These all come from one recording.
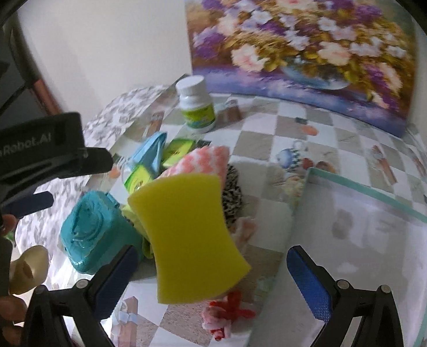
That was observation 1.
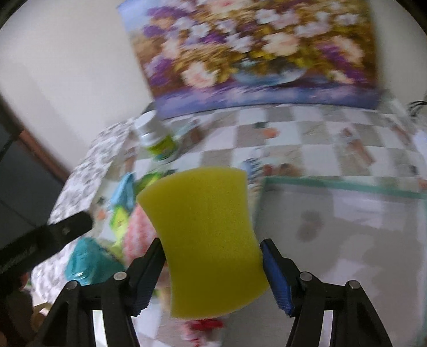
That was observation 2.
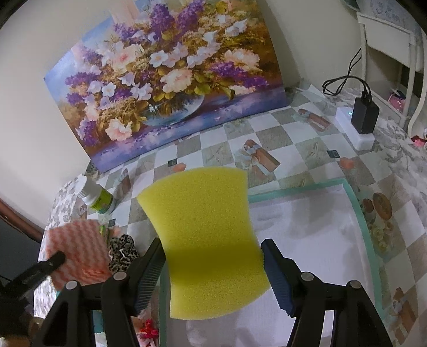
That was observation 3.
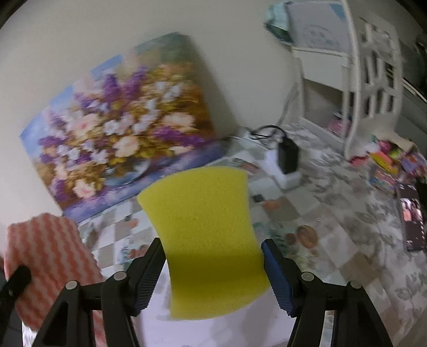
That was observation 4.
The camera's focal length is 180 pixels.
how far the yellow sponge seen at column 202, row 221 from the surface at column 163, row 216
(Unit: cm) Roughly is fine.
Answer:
2
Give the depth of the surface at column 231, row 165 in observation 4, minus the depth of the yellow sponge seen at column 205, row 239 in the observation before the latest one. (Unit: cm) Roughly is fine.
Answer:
39
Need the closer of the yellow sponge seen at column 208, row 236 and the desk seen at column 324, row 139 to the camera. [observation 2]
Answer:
yellow sponge
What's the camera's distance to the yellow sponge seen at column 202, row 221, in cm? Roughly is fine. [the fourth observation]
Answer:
10
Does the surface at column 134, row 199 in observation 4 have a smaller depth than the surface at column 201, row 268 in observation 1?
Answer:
No.
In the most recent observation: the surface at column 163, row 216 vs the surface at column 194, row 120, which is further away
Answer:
surface at column 194, row 120
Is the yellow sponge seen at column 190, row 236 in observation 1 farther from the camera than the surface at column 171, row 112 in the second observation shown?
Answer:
No.
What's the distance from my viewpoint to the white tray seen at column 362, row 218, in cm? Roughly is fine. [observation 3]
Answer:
18
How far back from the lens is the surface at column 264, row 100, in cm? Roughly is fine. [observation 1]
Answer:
39
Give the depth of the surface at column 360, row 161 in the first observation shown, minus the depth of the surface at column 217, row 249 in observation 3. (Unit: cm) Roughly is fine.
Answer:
14
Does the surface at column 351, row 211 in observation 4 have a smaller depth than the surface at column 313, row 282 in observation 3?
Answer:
No.
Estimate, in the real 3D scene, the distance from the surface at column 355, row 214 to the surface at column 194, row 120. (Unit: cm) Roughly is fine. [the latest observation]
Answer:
46
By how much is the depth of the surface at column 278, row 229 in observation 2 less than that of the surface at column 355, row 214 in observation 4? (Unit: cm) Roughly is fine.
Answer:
7
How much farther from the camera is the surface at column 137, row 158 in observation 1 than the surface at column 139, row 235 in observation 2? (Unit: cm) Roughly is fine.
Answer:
8
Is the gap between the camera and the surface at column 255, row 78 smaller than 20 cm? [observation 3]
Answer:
No.
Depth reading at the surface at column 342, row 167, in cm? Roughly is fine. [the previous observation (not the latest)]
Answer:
26
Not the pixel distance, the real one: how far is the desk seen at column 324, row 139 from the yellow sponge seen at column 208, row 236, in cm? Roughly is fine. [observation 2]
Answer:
29
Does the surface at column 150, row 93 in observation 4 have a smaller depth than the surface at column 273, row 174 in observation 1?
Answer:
No.
